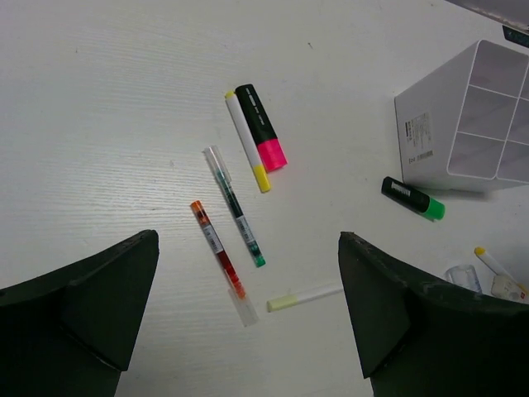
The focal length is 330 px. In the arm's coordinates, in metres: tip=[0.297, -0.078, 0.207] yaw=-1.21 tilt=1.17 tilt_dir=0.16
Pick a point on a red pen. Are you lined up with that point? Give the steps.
Red pen: at (223, 260)
Where the gripper would land if lowered straight down: (172, 261)
Error right in the image ≈ 0.050 m
Error up in the image ≈ 0.002 m
Image right, in the arm's axes = (cos(yaw), sin(yaw)) = (cos(-1.21), sin(-1.21)) = (0.353, -0.936)
Image up, in the arm's axes = (-sin(yaw), cos(yaw)) = (0.936, 0.353)
Move = error right × image right + error up × image up = 0.050 × (0.353, -0.936) + 0.002 × (0.936, 0.353) = (0.020, -0.046) m
Target = tip + move = (0.297, -0.078) + (0.020, -0.046) = (0.317, -0.124) m
Distance to move = √(0.020² + (-0.046)²) = 0.050 m
Lined up (within 0.02 m)? 0.050 ≥ 0.02, so no
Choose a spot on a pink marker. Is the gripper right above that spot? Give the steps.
Pink marker: at (262, 126)
Where the gripper would land if lowered straight down: (172, 261)
Error right in the image ≈ 0.089 m
Error up in the image ≈ 0.153 m
Image right, in the arm's axes = (cos(yaw), sin(yaw)) = (cos(-1.21), sin(-1.21)) = (0.353, -0.936)
Image up, in the arm's axes = (-sin(yaw), cos(yaw)) = (0.936, 0.353)
Move = error right × image right + error up × image up = 0.089 × (0.353, -0.936) + 0.153 × (0.936, 0.353) = (0.175, -0.029) m
Target = tip + move = (0.297, -0.078) + (0.175, -0.029) = (0.472, -0.107) m
Distance to move = √(0.175² + (-0.029)²) = 0.177 m
Lined up (within 0.02 m)? 0.177 ≥ 0.02, so no
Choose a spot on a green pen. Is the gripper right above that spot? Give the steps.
Green pen: at (235, 207)
Where the gripper would land if lowered straight down: (172, 261)
Error right in the image ≈ 0.062 m
Error up in the image ≈ 0.059 m
Image right, in the arm's axes = (cos(yaw), sin(yaw)) = (cos(-1.21), sin(-1.21)) = (0.353, -0.936)
Image up, in the arm's axes = (-sin(yaw), cos(yaw)) = (0.936, 0.353)
Move = error right × image right + error up × image up = 0.062 × (0.353, -0.936) + 0.059 × (0.936, 0.353) = (0.077, -0.037) m
Target = tip + move = (0.297, -0.078) + (0.077, -0.037) = (0.374, -0.115) m
Distance to move = √(0.077² + (-0.037)²) = 0.085 m
Lined up (within 0.02 m)? 0.085 ≥ 0.02, so no
